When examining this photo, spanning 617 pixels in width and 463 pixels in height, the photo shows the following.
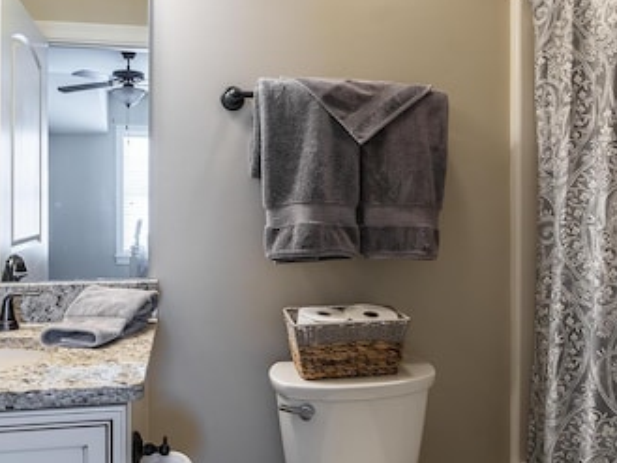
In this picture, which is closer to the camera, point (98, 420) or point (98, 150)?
point (98, 420)

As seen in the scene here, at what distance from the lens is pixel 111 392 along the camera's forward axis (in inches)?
33.9

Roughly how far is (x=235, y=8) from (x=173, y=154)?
0.44 meters

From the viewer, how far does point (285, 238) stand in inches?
51.9

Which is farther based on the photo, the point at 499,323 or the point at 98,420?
the point at 499,323

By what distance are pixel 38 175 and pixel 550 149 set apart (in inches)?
55.8

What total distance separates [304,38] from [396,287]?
2.54 ft

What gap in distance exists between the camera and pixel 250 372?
1.47 m

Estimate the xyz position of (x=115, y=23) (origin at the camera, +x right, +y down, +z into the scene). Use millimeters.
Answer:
(-530, -572, 1377)

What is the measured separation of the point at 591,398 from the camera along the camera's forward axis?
126cm

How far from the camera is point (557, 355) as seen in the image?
4.55ft

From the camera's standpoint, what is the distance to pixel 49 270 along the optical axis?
138cm

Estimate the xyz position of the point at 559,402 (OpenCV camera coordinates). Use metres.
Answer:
(0.65, 0.44, 1.39)

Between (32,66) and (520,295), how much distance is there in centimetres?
155

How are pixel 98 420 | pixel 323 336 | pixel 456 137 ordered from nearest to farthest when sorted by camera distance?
pixel 98 420, pixel 323 336, pixel 456 137

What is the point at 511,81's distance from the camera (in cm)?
158

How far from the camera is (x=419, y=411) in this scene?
134cm

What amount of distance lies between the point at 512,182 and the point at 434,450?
85 centimetres

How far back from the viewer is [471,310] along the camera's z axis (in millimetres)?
1598

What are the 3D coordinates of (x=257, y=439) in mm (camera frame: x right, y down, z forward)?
(-145, 588, 1486)

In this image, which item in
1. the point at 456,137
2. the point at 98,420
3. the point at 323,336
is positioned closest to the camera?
the point at 98,420

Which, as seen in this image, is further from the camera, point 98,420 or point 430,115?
point 430,115

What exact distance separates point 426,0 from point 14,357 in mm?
1466
